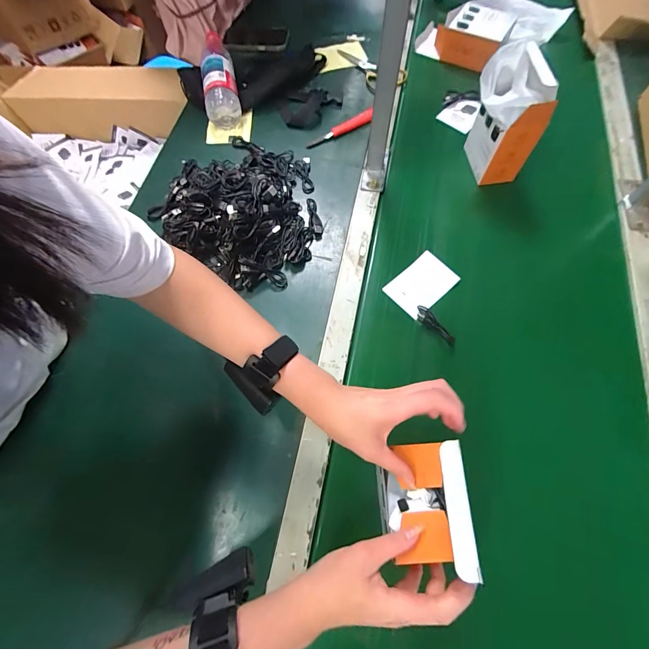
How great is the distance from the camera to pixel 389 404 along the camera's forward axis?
0.29 meters

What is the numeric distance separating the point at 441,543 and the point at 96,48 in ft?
7.58

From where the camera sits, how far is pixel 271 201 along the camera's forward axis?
20.03 inches

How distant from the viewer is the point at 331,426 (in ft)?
1.02

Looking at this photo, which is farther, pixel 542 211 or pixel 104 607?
pixel 542 211

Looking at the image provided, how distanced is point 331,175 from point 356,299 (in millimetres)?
260

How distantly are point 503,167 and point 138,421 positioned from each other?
0.74 metres

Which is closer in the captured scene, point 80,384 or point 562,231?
point 80,384

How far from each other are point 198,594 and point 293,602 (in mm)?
92

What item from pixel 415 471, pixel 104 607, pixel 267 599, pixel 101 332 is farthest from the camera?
pixel 101 332

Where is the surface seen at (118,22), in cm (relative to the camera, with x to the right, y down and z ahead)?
(-103.1, -151.0, 163.2)

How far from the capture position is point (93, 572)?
410 millimetres

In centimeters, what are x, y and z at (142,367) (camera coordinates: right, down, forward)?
(-30.6, 7.2, 55.0)

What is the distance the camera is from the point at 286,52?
73.9 centimetres

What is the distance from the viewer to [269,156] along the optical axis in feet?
1.96

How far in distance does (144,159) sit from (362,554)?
1.02 metres

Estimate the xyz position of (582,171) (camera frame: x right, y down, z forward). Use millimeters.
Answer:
(523, -311, 662)

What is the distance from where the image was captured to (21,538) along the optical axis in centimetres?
40.9

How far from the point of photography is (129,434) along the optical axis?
0.51 meters

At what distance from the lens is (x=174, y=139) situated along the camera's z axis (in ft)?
2.14

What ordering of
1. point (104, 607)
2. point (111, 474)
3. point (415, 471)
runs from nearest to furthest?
point (415, 471), point (104, 607), point (111, 474)

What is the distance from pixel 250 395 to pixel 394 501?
183mm

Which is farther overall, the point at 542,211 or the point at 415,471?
the point at 542,211
